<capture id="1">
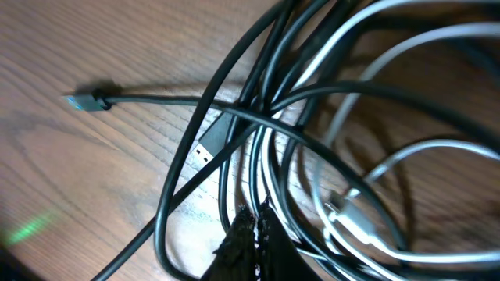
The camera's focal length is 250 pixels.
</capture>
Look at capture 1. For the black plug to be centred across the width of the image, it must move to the right.
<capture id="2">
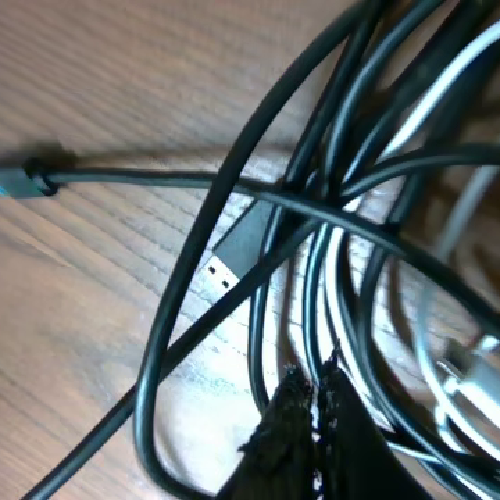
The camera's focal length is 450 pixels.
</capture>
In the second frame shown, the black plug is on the left.
